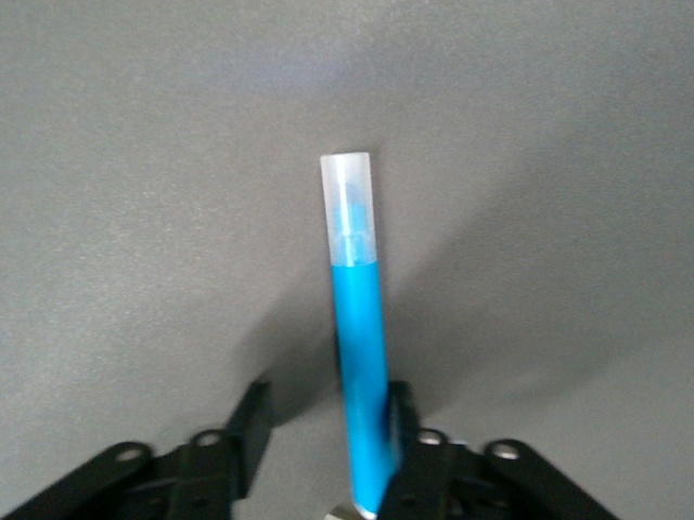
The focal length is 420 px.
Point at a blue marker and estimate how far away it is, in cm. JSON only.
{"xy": [358, 326], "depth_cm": 13.8}
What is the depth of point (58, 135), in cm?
13.2
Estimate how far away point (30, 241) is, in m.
0.139
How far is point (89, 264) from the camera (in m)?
0.141
